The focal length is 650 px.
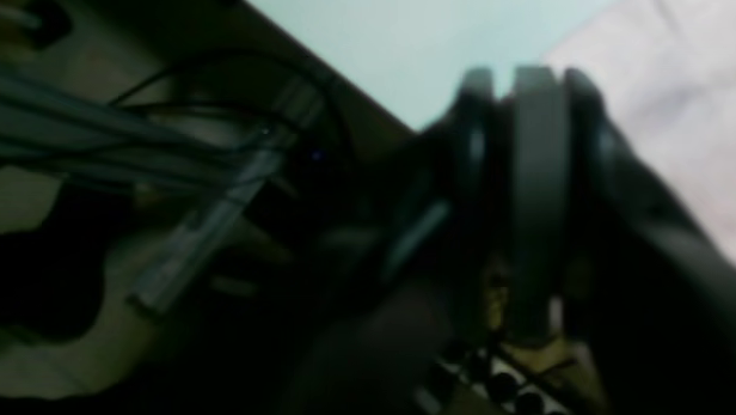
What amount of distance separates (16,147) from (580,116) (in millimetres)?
581

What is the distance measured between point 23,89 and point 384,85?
41.3 centimetres

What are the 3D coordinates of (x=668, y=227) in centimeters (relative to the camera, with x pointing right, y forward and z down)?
(3.6, 7.3, 0.3)

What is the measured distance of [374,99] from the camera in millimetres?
226

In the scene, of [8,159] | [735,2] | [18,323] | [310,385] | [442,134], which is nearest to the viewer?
[310,385]

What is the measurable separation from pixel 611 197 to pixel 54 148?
2.025ft

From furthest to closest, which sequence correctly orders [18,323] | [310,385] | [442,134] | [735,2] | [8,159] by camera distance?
[18,323] > [8,159] > [735,2] > [442,134] > [310,385]

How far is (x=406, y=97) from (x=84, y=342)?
3.129 feet

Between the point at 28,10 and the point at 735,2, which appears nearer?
the point at 735,2

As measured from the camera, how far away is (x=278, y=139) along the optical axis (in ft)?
3.364

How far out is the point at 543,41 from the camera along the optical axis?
216 mm

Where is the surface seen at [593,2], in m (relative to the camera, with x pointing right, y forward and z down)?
(0.078, 0.213, -0.072)

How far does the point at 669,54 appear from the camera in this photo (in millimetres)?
205

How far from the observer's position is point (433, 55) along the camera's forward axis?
0.224 meters

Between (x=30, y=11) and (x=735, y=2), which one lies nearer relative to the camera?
(x=735, y=2)

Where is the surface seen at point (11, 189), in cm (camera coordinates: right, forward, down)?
(-52.8, 113.2, -3.3)

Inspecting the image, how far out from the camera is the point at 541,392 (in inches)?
33.35

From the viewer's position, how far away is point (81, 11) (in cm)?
112.4

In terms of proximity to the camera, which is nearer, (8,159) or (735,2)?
(735,2)

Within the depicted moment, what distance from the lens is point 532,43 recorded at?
0.710 ft

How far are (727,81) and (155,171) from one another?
0.694 meters

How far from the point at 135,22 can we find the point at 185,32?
8.3cm

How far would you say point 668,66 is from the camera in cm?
20.5
